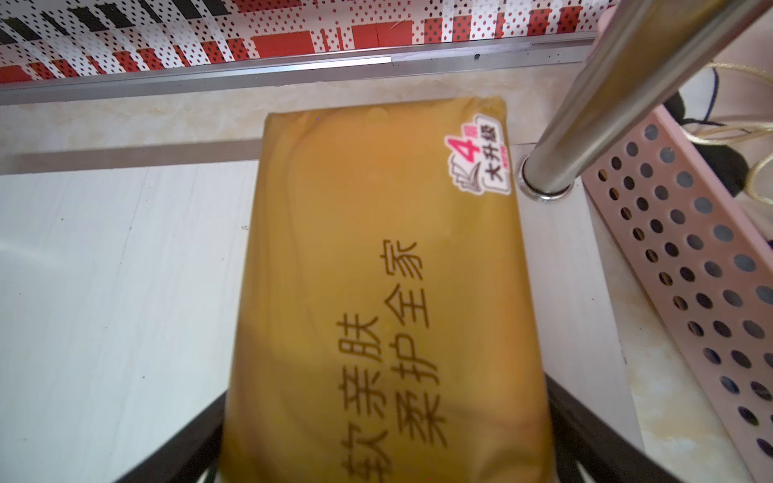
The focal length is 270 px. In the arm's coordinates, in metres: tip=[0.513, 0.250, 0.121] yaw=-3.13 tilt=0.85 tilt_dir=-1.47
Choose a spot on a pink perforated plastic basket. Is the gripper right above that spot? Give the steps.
Pink perforated plastic basket: pixel (677, 258)
Where the gripper would land: (390, 391)
Offset right in the image ~ 0.166 m
Offset up in the image ~ 0.062 m
Image right, in the arm's axes = (cos(yaw), sin(yaw)) = (cos(-3.13), sin(-3.13)) = (-1.000, -0.012)
Image up, in the arm's axes = (-sin(yaw), cos(yaw)) = (0.012, -1.000)
Move = offset right * image right + offset up * image up = 0.166 * (-1.000, -0.012) + 0.062 * (0.012, -1.000) = (-0.165, -0.064) m
Target = tip + move = (0.513, 0.250) + (-0.165, -0.064) = (0.348, 0.186) m
Distance to move = sqrt((-0.165)**2 + (-0.064)**2) = 0.177 m
Lined up (within 0.02 m)? 0.177 >= 0.02, so no
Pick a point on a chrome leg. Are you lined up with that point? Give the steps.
Chrome leg: pixel (606, 91)
Where the gripper would land: (390, 391)
Offset right in the image ~ 0.078 m
Offset up in the image ~ 0.091 m
Image right, in the arm's axes = (cos(yaw), sin(yaw)) = (cos(-3.13), sin(-3.13)) = (-1.000, -0.012)
Image up, in the arm's axes = (-sin(yaw), cos(yaw)) = (0.012, -1.000)
Move = offset right * image right + offset up * image up = 0.078 * (-1.000, -0.012) + 0.091 * (0.012, -1.000) = (-0.077, -0.092) m
Target = tip + move = (0.513, 0.250) + (-0.077, -0.092) = (0.436, 0.158) m
Distance to move = sqrt((-0.077)**2 + (-0.092)**2) = 0.120 m
Lined up (within 0.02 m)? 0.120 >= 0.02, so no
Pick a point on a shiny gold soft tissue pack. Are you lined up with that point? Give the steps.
Shiny gold soft tissue pack: pixel (377, 272)
Where the gripper would land: (390, 391)
Offset right in the image ~ 0.000 m
Offset up in the image ~ 0.029 m
Image right, in the arm's axes = (cos(yaw), sin(yaw)) = (cos(-3.13), sin(-3.13)) = (-1.000, -0.012)
Image up, in the arm's axes = (-sin(yaw), cos(yaw)) = (0.012, -1.000)
Move = offset right * image right + offset up * image up = 0.000 * (-1.000, -0.012) + 0.029 * (0.012, -1.000) = (0.000, -0.029) m
Target = tip + move = (0.513, 0.250) + (0.000, -0.029) = (0.513, 0.221) m
Distance to move = sqrt(0.000**2 + (-0.029)**2) = 0.029 m
Lined up (within 0.02 m)? 0.029 >= 0.02, so no
